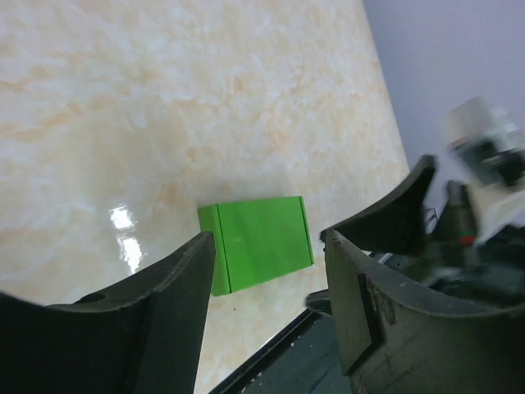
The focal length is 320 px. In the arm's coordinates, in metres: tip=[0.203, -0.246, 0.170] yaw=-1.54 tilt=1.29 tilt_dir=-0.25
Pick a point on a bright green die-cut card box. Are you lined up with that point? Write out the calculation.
Bright green die-cut card box: pixel (263, 245)
Where the gripper would land, going straight down: (137, 263)
Offset right in the image ≈ 0.113 m
Offset up in the image ≈ 0.024 m
Image right, in the arm's axes = (cos(yaw), sin(yaw)) = (cos(-1.54), sin(-1.54)) = (0.031, -1.000)
Image up, in the arm's axes = (-sin(yaw), cos(yaw)) = (1.000, 0.031)
Move = offset right * image right + offset up * image up = 0.113 * (0.031, -1.000) + 0.024 * (1.000, 0.031) = (0.028, -0.112) m
Goal = tip + move = (0.203, -0.246) + (0.028, -0.112) = (0.231, -0.358) m
Distance to move = sqrt(0.028^2 + (-0.112)^2) = 0.115 m
Lined up (within 0.02 m)? 0.115 >= 0.02, so no
